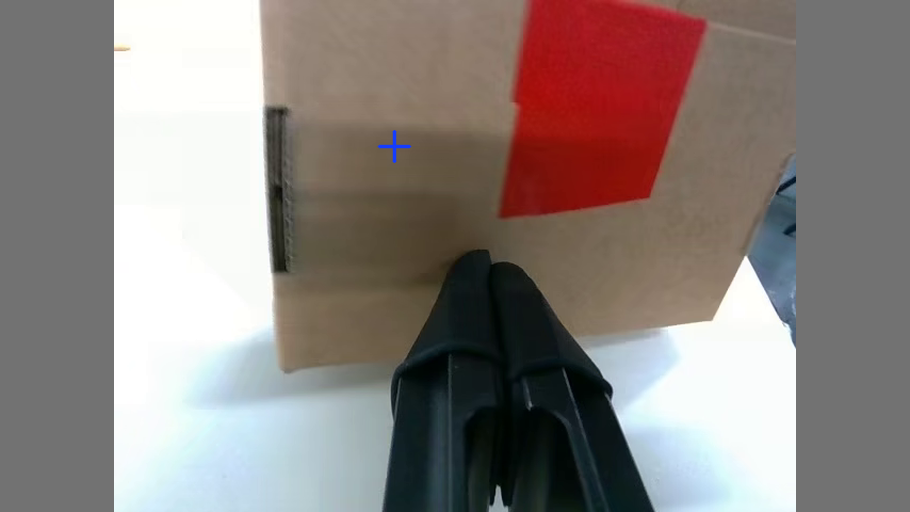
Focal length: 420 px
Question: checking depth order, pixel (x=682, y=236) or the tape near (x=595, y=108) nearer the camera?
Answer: the tape near (x=595, y=108)

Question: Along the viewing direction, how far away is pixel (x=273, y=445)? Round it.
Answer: about 4 in

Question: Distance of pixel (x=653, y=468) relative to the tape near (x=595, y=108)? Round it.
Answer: about 4 in

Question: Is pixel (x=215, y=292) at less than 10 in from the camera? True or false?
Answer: true

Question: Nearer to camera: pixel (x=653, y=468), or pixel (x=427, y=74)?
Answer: pixel (x=427, y=74)

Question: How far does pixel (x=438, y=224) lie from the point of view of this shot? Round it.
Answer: about 4 in

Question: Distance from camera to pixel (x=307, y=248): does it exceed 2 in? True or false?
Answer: true

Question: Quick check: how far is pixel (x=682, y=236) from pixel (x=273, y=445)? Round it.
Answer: about 5 in

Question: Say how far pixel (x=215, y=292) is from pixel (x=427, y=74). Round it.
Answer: about 5 in

